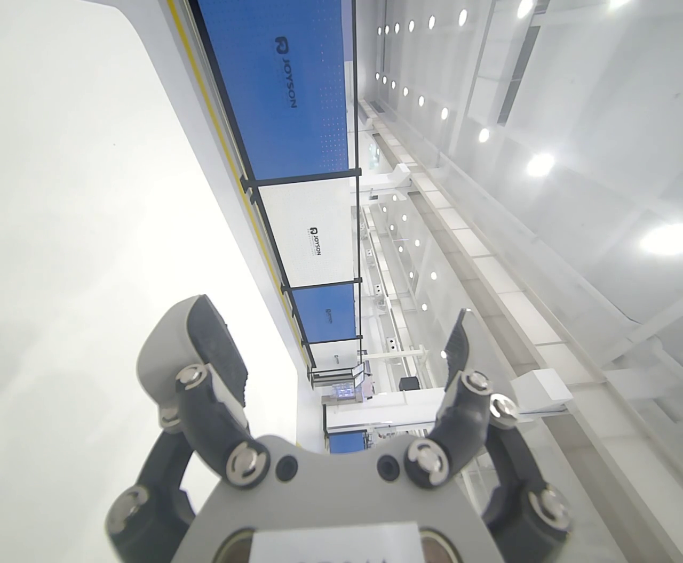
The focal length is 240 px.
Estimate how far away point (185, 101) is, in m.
1.34
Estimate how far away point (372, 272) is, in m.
5.82
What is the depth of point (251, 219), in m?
2.02
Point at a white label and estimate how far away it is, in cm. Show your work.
Position in the image: (380, 542)
Edges: (252, 542), (420, 542)
Apparent size = 420 - 252 = 168 px
Actual size: about 3.4 cm
Distance = focal length * actual size / apparent size = 240 * 3.4 / 168 = 4.9 cm
